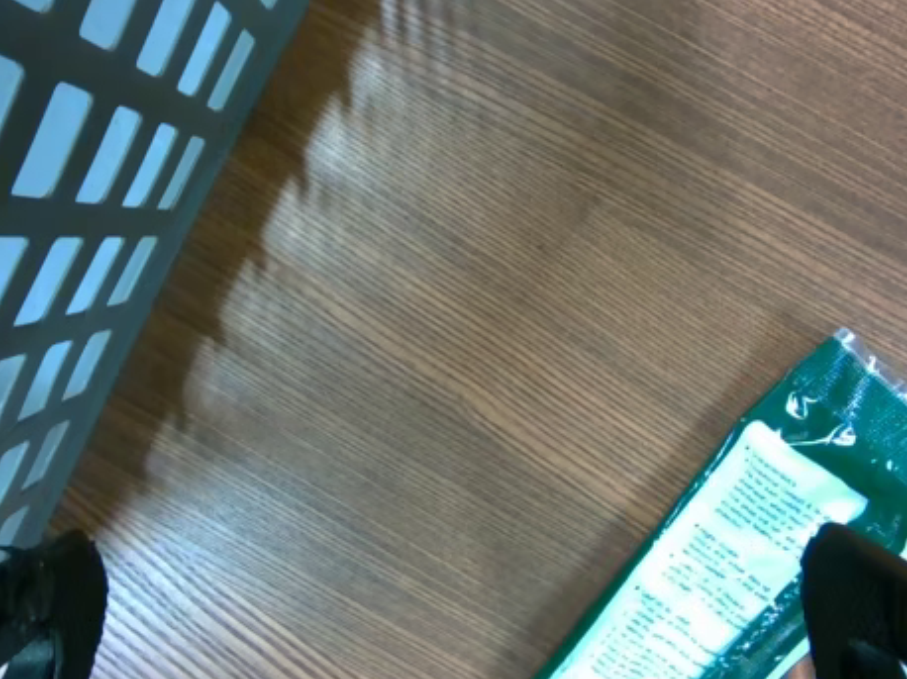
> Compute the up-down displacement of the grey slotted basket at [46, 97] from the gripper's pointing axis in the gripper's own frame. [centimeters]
up 6
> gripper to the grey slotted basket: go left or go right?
left
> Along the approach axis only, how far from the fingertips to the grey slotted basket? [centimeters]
8
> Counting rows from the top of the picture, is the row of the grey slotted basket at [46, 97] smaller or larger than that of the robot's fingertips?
smaller
